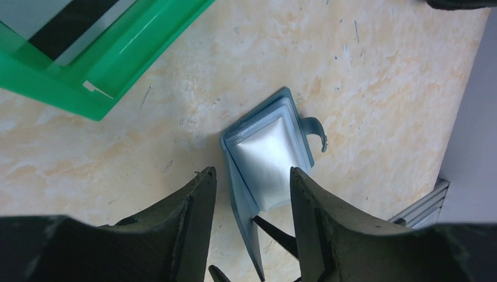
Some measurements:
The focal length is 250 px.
How far is the card holder near column 266, row 153 from my fingertips? Answer: Looks like 8.5 cm.
Estimate the straight-line distance from the gripper tips to the green bin near column 134, row 52. Answer: Around 9.0 cm, I'd say.
